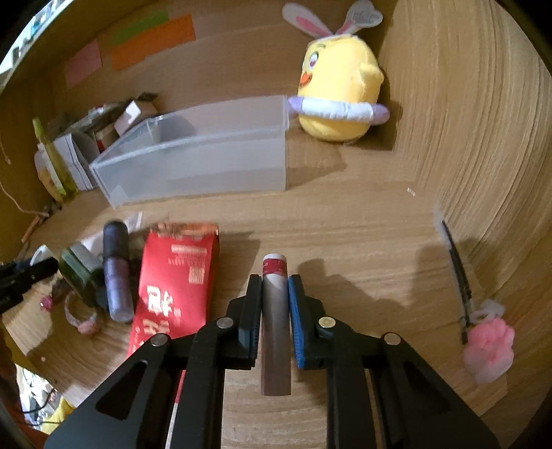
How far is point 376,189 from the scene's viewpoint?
8.67 inches

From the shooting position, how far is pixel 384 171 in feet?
0.804

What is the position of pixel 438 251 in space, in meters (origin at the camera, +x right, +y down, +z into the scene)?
(0.153, 0.021, 0.152)

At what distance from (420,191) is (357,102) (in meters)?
0.135

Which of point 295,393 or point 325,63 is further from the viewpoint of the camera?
point 325,63

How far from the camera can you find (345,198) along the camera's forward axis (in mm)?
214

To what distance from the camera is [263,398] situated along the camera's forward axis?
0.096 metres

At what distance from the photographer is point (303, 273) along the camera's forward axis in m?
0.157

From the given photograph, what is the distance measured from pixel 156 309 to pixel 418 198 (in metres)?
0.276

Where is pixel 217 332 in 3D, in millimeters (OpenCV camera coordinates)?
(-21, 39, 72)

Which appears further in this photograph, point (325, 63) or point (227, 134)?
point (325, 63)

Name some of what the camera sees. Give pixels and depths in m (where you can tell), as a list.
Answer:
- slim tube [275,321]: 0.100 m
- clear bin [193,162]

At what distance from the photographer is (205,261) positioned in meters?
0.140

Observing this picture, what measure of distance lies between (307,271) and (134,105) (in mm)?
418

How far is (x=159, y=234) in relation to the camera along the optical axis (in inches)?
5.77

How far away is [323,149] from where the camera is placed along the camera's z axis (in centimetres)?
29.7

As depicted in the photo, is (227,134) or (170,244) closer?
(170,244)

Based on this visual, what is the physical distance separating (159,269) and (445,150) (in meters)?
0.288
